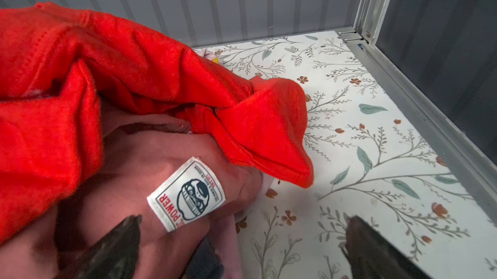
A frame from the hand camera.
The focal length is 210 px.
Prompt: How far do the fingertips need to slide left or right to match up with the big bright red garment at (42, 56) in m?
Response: Left 0.083 m.

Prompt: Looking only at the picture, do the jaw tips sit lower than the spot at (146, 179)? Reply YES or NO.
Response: YES.

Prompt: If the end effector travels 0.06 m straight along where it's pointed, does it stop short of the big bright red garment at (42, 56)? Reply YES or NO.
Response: NO.

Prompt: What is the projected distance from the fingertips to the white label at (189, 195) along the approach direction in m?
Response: 0.032 m.

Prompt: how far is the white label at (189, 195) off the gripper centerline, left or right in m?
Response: Left 0.033 m.

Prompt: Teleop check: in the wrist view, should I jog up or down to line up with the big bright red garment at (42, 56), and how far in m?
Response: Up 0.067 m.

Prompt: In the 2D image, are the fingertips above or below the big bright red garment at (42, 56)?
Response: Below.

